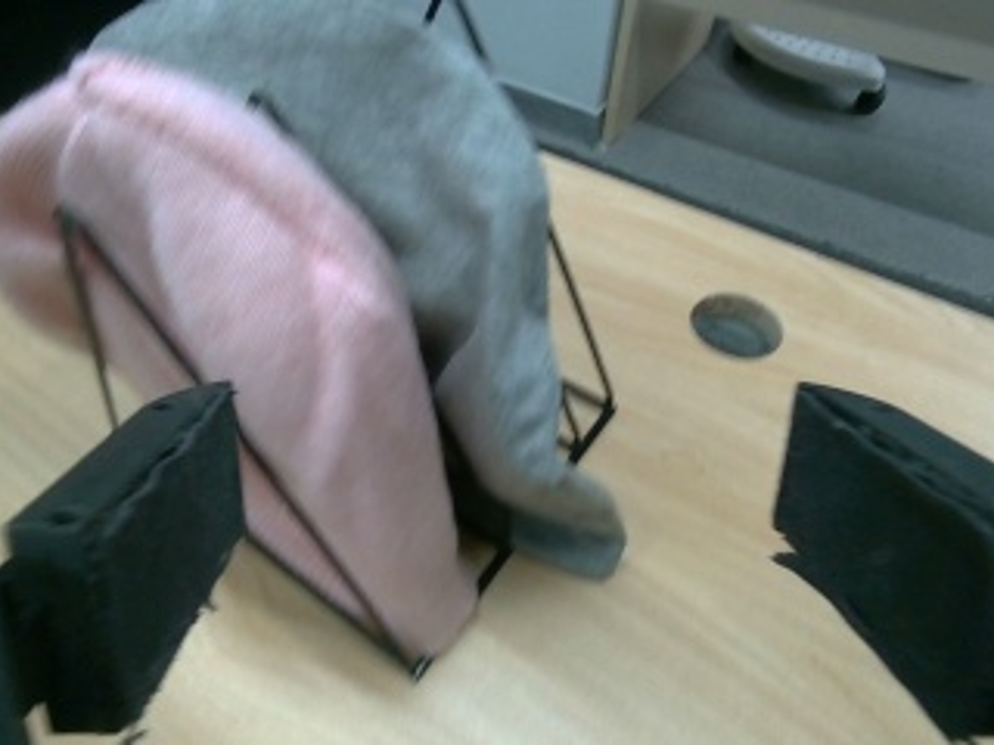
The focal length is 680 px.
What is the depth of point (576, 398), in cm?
33.9
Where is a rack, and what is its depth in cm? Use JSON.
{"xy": [417, 665], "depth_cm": 25.8}
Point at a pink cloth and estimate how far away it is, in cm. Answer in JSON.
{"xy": [262, 311], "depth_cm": 16.5}
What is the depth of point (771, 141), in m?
1.509
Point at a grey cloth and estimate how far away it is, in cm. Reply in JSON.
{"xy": [417, 153], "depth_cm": 19.8}
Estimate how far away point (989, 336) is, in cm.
36.3
